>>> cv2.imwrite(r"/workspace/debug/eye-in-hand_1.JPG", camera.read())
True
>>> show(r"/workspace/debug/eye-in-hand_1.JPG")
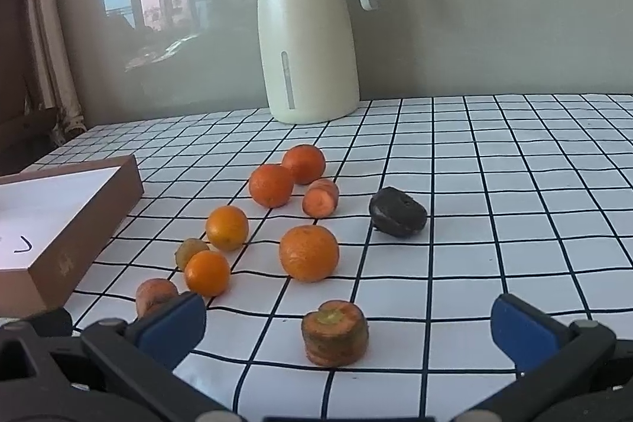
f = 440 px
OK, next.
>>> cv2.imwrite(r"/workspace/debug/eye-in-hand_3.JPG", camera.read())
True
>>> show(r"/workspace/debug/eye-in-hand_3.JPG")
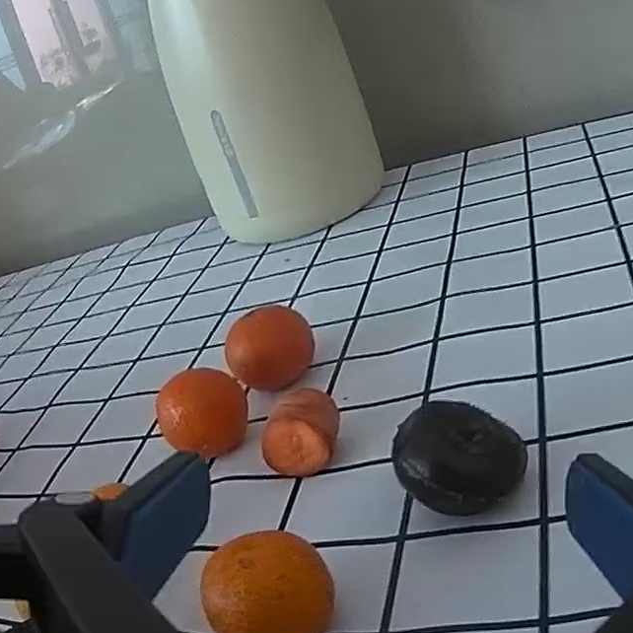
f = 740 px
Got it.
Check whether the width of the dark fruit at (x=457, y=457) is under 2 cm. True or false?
False

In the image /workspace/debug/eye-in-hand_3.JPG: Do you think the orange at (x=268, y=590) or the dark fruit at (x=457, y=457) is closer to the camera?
The orange is closer.

